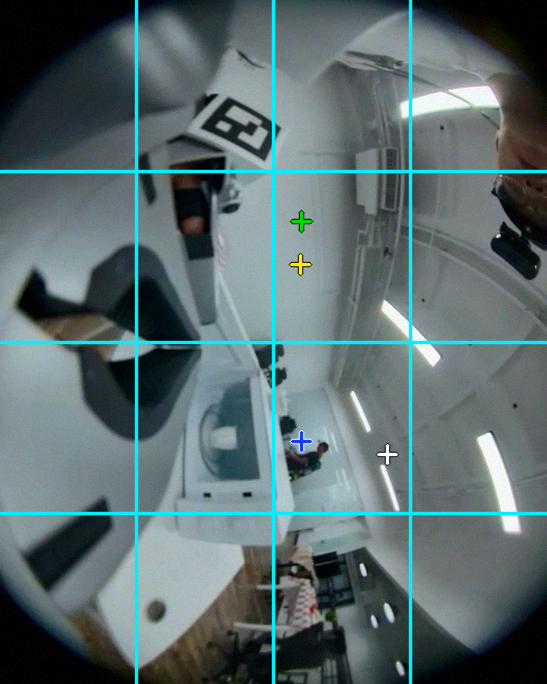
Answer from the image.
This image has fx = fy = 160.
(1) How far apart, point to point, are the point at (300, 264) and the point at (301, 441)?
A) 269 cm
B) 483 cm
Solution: B) 483 cm
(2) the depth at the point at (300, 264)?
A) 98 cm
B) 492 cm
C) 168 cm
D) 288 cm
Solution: D) 288 cm
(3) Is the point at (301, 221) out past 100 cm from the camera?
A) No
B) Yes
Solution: B) Yes
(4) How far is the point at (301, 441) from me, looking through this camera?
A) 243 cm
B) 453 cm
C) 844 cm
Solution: B) 453 cm
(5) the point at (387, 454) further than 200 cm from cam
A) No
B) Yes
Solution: B) Yes
